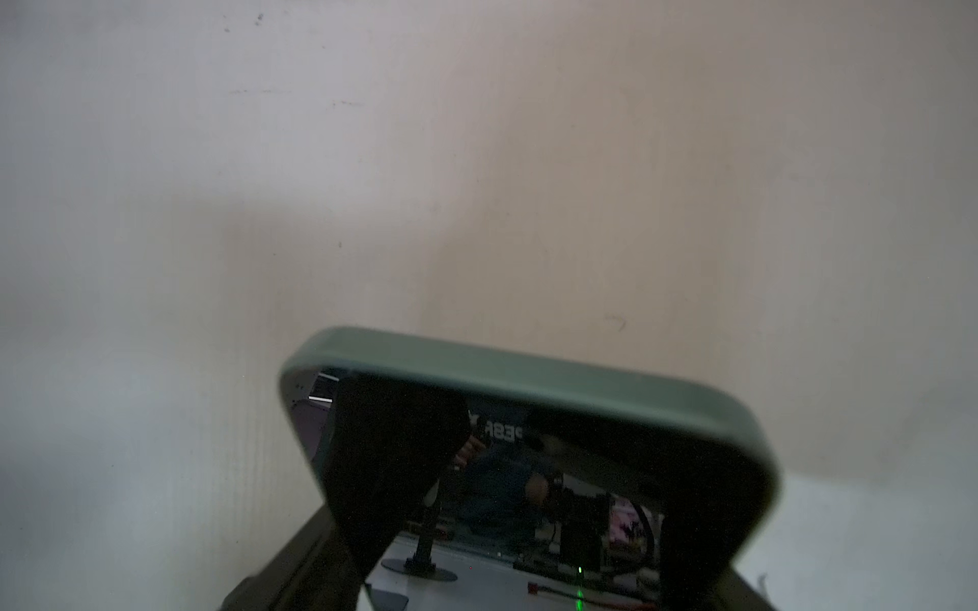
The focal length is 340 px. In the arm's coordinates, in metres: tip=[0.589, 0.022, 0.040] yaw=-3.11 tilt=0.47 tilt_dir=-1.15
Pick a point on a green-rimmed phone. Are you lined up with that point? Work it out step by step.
Green-rimmed phone: pixel (599, 476)
Where the gripper would land: (511, 455)
Error right in the picture ≈ 0.024 m
Error up in the picture ≈ 0.021 m (measured parallel to the ground, though from here the point appears below the landing spot)
Picture right, in the arm's axes = (cos(yaw), sin(yaw)) = (cos(-3.11), sin(-3.11)) = (-1.000, -0.032)
Picture up, in the arm's axes = (-sin(yaw), cos(yaw)) = (0.032, -1.000)
Move = error right * picture right + error up * picture up = 0.024 * (-1.000, -0.032) + 0.021 * (0.032, -1.000) = (-0.023, -0.022) m
Target = tip + move = (0.589, 0.022) + (-0.023, -0.022) = (0.566, 0.000) m
Length of the move = sqrt((-0.023)^2 + (-0.022)^2) = 0.032 m
Lined up (within 0.02 m)? 0.032 >= 0.02, so no
